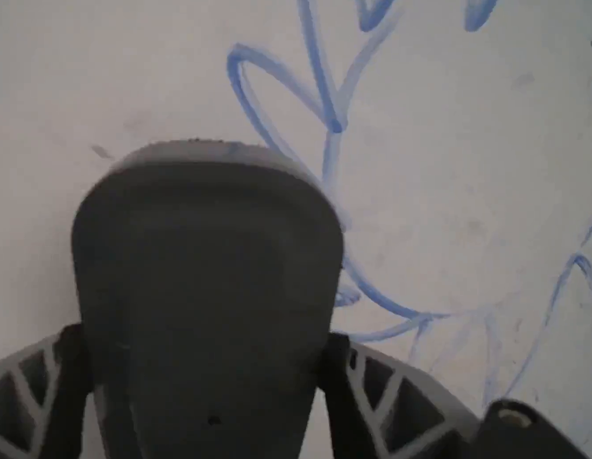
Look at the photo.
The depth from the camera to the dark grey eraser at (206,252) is 9.0 cm.
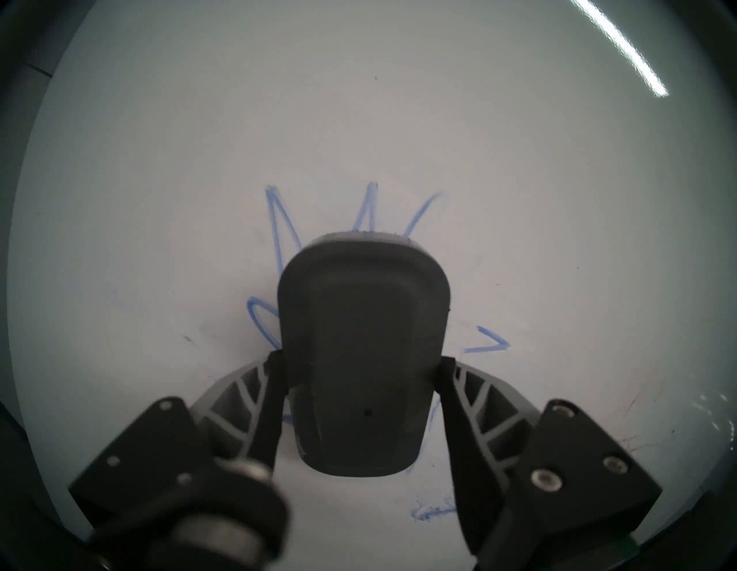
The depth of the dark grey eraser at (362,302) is 9.6 cm.
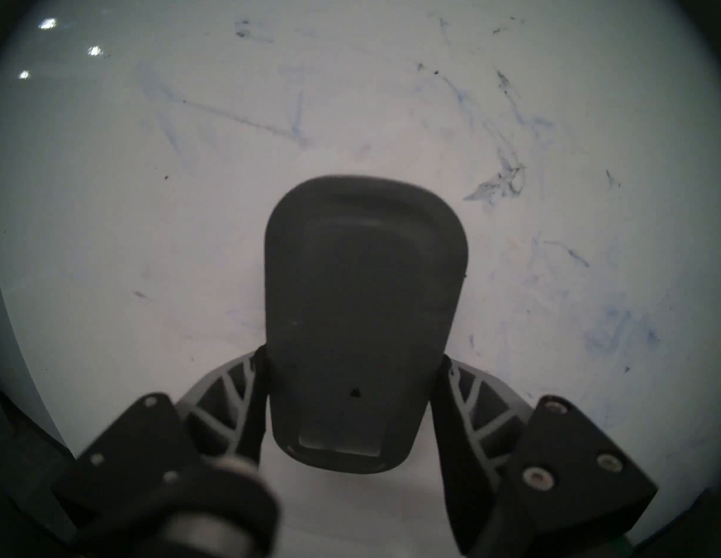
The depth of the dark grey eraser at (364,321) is 9.1 cm.
